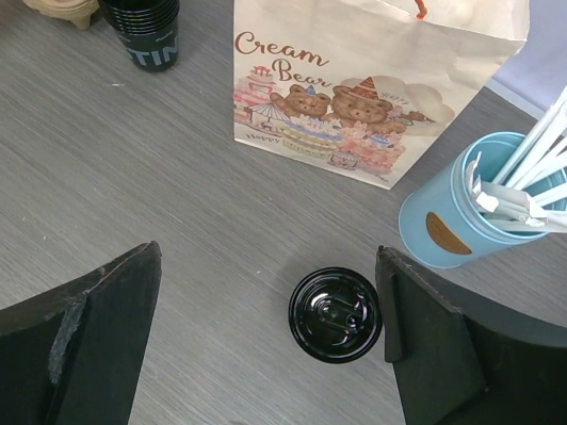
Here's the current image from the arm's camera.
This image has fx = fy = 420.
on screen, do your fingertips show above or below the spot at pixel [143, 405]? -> Above.
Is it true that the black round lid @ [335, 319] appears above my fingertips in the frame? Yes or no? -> No.
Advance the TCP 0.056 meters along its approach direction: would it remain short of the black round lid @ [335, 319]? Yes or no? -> Yes.
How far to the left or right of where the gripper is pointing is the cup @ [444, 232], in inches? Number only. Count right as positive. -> 6.9
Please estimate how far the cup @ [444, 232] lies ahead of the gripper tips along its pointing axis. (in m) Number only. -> 0.170
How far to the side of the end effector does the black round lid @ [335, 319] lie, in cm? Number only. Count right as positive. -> 6.2
